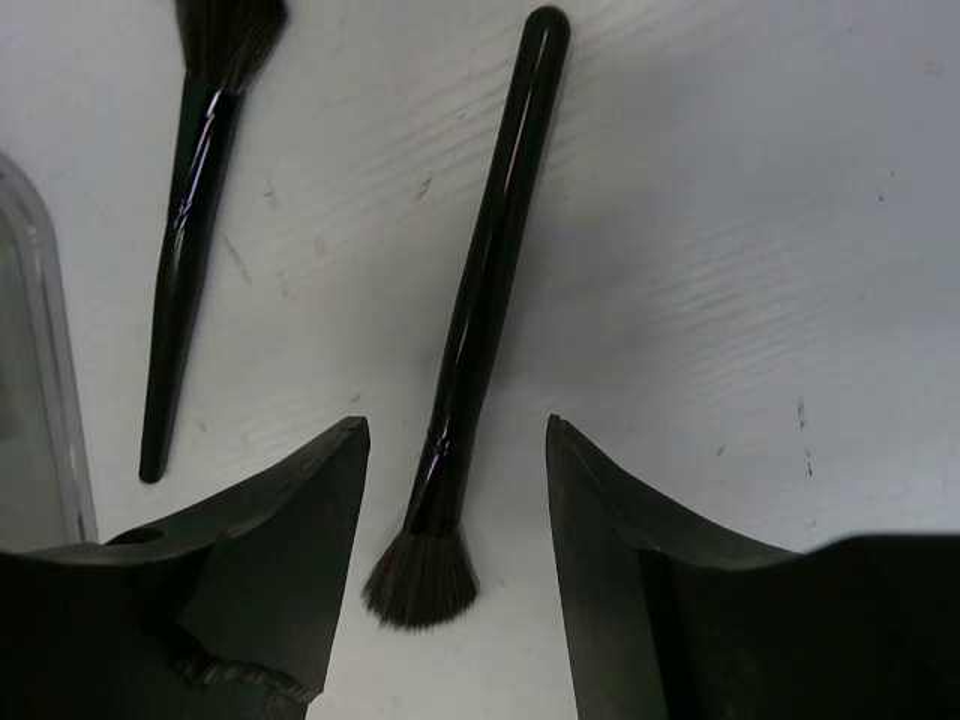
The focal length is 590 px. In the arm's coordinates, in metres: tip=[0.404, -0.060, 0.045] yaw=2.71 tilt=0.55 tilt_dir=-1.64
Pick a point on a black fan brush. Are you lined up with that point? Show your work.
Black fan brush: at (422, 584)
Where the gripper would land: (474, 399)
Error right in the image ≈ -0.019 m
Error up in the image ≈ -0.071 m
Image right, in the arm's axes = (cos(yaw), sin(yaw)) = (cos(2.71), sin(2.71)) = (-0.908, 0.418)
Image up, in the arm's axes = (-sin(yaw), cos(yaw)) = (-0.418, -0.908)
Move = error right × image right + error up × image up = -0.019 × (-0.908, 0.418) + (-0.071) × (-0.418, -0.908) = (0.047, 0.057) m
Goal = tip + move = (0.404, -0.060) + (0.047, 0.057) = (0.451, -0.003) m
Length of the move = √(0.047² + 0.057²) = 0.074 m
Lined up (within 0.02 m)? 0.074 ≥ 0.02, so no
